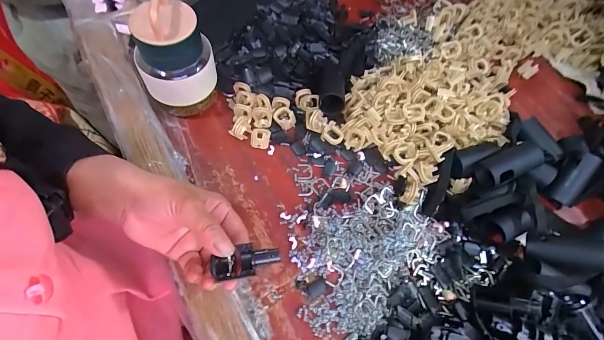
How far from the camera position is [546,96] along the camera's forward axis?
45.4cm

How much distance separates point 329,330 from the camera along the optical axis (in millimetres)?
298

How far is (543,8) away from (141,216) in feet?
1.995

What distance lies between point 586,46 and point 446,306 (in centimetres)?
43.8

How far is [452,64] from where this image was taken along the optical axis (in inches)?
16.68

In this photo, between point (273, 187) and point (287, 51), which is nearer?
point (273, 187)

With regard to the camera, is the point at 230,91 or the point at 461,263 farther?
the point at 230,91

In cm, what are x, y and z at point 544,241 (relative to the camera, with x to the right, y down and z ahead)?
(24.4, 7.2, 32.4)

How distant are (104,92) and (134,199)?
183mm

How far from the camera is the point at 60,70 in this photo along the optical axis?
0.618m

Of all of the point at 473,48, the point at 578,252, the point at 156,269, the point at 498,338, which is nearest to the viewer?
the point at 498,338

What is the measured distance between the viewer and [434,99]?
0.381 meters

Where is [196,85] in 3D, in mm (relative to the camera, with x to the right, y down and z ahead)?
(-115, -92, 352)

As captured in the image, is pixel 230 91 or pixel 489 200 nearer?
pixel 489 200

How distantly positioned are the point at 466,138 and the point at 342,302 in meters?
0.237

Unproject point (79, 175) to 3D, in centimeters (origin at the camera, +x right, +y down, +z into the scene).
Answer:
(-18.3, 0.4, 26.4)

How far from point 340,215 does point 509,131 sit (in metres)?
0.233

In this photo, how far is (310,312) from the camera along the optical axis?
0.993ft

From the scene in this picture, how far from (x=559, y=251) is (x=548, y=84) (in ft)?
0.878

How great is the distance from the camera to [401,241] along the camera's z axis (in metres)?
0.335

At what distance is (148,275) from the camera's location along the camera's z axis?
35.8 cm

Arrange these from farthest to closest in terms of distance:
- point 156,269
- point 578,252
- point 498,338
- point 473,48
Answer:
point 473,48, point 156,269, point 578,252, point 498,338

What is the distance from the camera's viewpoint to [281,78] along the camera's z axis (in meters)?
0.391
